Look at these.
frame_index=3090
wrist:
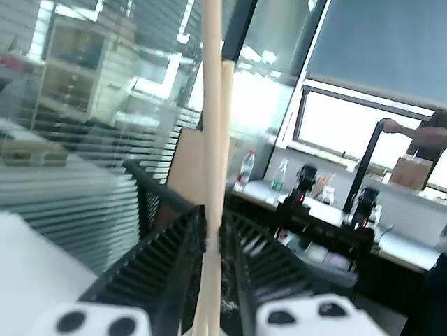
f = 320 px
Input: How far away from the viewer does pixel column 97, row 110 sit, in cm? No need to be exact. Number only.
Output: 93
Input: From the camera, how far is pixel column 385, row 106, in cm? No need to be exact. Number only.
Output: 169
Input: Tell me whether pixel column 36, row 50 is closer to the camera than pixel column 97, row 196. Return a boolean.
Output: True
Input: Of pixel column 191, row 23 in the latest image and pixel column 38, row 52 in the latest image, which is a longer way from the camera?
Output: pixel column 191, row 23 in the latest image
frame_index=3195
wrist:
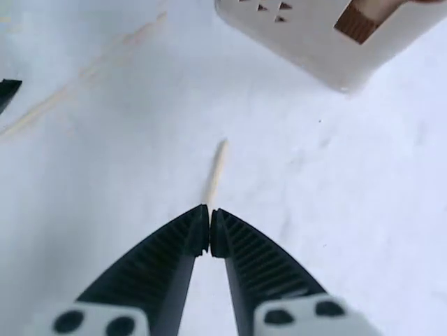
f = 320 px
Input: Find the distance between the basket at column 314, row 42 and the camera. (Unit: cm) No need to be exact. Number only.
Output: 24
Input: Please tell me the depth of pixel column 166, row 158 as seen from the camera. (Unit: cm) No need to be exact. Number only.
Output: 25
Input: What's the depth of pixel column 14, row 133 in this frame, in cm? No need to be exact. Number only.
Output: 25
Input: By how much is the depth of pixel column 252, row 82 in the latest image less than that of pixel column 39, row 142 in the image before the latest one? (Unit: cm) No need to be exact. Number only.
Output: 56
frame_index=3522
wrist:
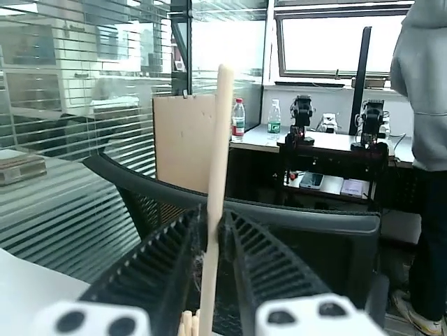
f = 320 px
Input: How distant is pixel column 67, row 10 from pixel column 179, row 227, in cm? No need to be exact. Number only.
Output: 92
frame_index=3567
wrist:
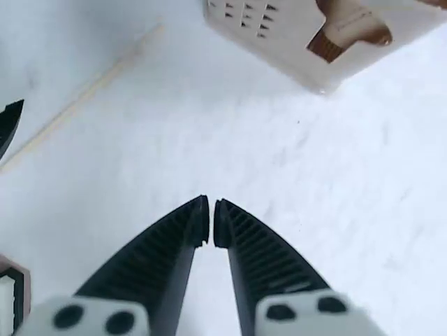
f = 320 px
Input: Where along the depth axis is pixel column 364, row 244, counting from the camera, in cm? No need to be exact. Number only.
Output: 30
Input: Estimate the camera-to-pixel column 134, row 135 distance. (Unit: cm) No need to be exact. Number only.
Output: 29
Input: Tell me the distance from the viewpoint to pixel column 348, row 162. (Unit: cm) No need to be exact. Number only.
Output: 30
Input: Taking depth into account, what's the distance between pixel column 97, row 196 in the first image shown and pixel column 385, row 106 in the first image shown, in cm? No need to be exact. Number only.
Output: 149
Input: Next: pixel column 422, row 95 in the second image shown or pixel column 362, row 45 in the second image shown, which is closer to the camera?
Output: pixel column 362, row 45 in the second image shown
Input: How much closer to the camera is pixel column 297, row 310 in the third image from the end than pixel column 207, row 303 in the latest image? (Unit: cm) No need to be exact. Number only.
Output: 22
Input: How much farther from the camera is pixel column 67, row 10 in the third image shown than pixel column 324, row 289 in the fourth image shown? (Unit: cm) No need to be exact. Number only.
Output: 76
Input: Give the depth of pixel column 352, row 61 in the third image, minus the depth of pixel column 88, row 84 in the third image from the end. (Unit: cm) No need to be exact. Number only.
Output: 148
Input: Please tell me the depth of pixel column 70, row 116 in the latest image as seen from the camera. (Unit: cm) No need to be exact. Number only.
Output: 29
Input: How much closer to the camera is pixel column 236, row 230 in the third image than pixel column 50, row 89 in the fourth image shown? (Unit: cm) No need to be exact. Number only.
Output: 18
